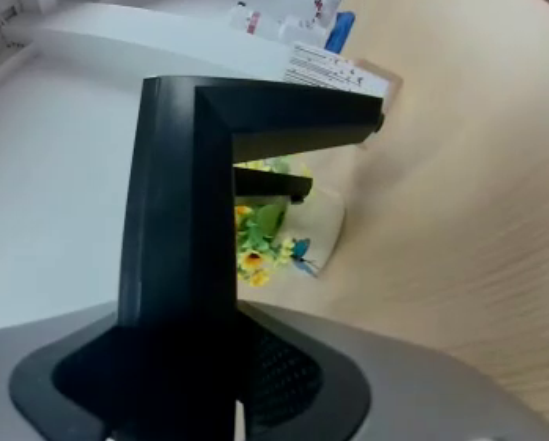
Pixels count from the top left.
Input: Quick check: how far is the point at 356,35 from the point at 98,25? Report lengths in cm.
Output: 154.4
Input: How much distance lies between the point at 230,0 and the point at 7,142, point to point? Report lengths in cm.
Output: 268.1
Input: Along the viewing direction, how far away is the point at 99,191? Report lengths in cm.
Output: 81.9
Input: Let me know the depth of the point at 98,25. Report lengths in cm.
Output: 88.1
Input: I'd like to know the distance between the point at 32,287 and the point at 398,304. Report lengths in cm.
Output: 107.2
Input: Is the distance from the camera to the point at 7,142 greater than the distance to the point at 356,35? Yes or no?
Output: yes
